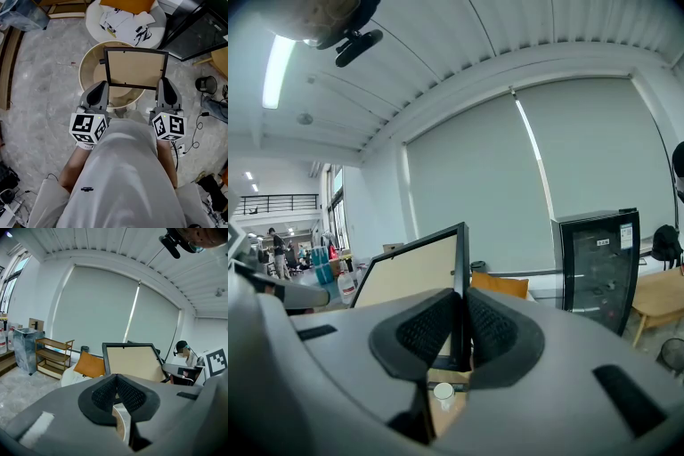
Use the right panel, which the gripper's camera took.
Of the two, the surface at (383, 225) and the surface at (358, 198), the one nearest the camera is the surface at (383, 225).
Of the surface at (437, 156) and the surface at (361, 262), the one in front from the camera's view is the surface at (437, 156).
The surface at (522, 244) appears at a camera distance of 125 cm.
Measured point to point, the surface at (361, 262) and the surface at (437, 156) are 218 cm apart.
From the viewpoint of this photo, the surface at (575, 219) is 47 cm away.
distance from the surface at (358, 198) to the surface at (383, 225) is roughly 103 cm
The surface at (355, 147) lies at roughly 186 cm from the camera.
